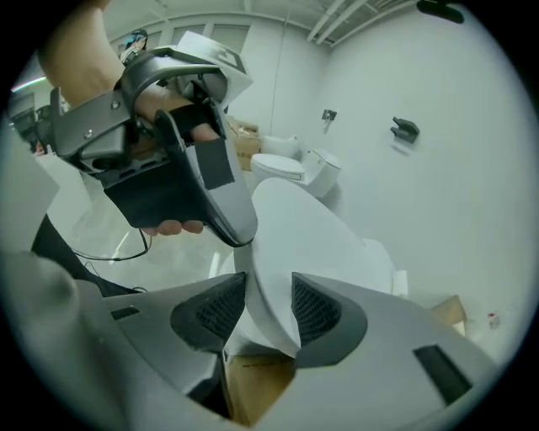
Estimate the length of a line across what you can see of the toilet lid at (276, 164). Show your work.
Real size: about 43.8 cm
Endpoints: (252, 158), (303, 172)
Size in the image = sqrt((303 - 252)^2 + (172 - 158)^2) = 53 px
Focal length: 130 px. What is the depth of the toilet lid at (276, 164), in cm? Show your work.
Distance from the camera = focal length * real size / size in the image = 130 * 43.8 / 53 = 107.4 cm
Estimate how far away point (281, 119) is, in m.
2.240
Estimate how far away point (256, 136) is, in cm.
170.3
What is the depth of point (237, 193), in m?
0.078
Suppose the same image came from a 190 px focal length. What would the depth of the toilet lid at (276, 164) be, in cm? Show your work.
Distance from the camera = focal length * real size / size in the image = 190 * 43.8 / 53 = 157.0 cm
